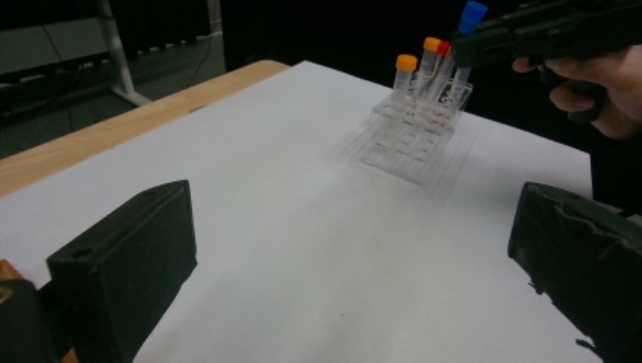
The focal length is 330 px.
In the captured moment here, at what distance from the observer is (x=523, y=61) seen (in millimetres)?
278

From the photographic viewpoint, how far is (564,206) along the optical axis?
0.07 m

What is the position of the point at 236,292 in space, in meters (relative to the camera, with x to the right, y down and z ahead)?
(-0.064, 0.086, 0.253)

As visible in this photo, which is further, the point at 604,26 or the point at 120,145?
the point at 120,145

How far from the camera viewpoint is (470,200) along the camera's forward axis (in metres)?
0.37

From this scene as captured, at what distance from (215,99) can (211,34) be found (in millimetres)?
2307

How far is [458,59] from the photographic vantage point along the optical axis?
10.79 inches

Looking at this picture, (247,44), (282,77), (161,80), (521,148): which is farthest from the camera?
(161,80)

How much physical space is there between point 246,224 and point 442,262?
184 millimetres

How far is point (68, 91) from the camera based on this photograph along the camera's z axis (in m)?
1.66

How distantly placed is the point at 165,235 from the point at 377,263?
0.776ft

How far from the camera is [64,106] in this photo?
155.4 centimetres

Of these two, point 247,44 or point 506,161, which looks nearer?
point 506,161

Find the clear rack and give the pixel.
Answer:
(415, 127)

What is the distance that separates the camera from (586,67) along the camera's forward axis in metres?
0.25

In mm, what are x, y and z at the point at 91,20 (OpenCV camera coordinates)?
(-998, -707, 1425)

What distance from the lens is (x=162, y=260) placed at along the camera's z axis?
0.07 metres

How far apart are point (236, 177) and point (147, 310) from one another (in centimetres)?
29.5
